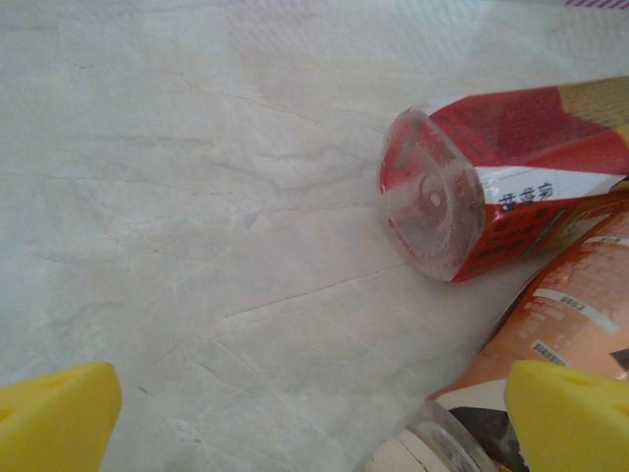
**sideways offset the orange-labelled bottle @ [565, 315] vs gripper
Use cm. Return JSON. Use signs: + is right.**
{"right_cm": 7.9}

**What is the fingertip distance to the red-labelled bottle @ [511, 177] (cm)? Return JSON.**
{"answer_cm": 9.5}

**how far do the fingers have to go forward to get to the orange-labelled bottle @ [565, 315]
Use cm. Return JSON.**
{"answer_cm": 2.7}

